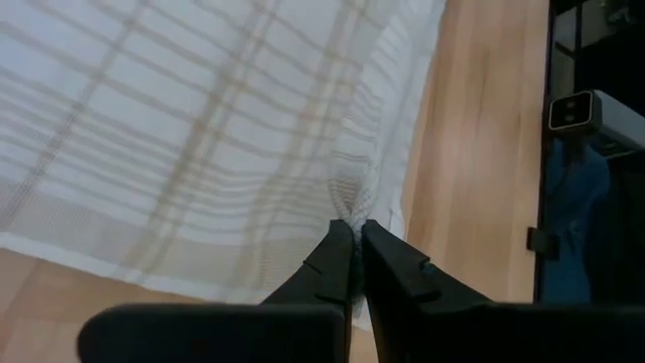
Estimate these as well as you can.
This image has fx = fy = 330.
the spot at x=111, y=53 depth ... 19.7cm
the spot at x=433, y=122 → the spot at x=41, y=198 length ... 30.6cm
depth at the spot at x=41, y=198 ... 17.3cm
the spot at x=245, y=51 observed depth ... 23.8cm
